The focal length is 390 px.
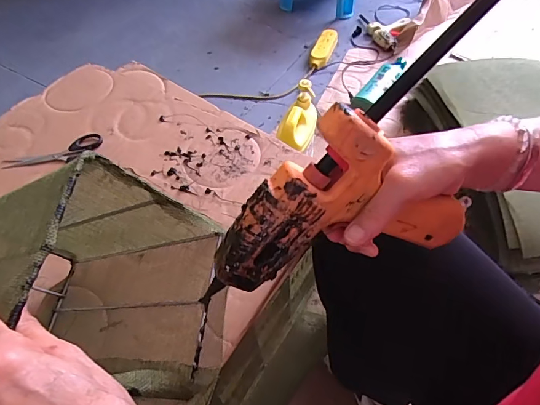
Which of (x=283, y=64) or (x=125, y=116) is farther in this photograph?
(x=283, y=64)

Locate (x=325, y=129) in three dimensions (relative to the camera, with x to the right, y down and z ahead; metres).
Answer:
(0.036, -0.047, 0.249)

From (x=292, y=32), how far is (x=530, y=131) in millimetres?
1218

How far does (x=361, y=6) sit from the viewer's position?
4.845ft

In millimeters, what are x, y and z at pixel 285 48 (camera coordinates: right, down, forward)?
(54, -528, 1341)

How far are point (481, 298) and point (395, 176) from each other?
28.4 centimetres

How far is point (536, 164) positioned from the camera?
310 millimetres

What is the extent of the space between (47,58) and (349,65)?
3.434 feet

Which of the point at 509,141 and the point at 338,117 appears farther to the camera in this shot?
the point at 509,141

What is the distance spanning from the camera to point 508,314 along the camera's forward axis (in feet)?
1.460

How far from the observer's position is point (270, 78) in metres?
1.243

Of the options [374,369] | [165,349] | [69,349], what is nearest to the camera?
[69,349]

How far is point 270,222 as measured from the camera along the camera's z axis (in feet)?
0.886

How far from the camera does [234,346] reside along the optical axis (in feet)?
1.462

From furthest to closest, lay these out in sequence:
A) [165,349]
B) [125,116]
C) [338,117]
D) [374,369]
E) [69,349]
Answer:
1. [125,116]
2. [374,369]
3. [165,349]
4. [338,117]
5. [69,349]

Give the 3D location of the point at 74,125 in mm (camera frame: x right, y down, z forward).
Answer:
(-325, -128, 649)

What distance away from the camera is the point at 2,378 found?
0.170 metres

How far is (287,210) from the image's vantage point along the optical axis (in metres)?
0.265

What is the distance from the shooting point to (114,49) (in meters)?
1.385

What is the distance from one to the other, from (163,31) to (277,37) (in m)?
0.416

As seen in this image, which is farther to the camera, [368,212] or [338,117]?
[368,212]

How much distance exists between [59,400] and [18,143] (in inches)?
23.13

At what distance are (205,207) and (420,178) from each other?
1.123 feet
